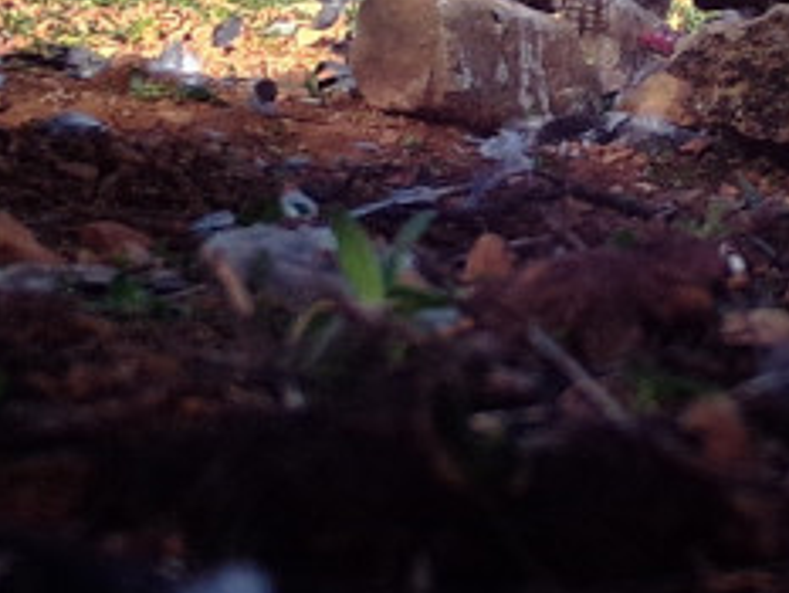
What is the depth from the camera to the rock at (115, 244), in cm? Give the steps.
Edge pixels: (77, 235), (155, 257)
Real size across the line of sight: about 12.2 cm
Size in pixels = sqrt((155 - 77)^2 + (257 - 235)^2) = 81 px
Focal length: about 2030 px
Distance = focal length * real size / size in pixels = 2030 * 12.2 / 81 = 305.8 cm
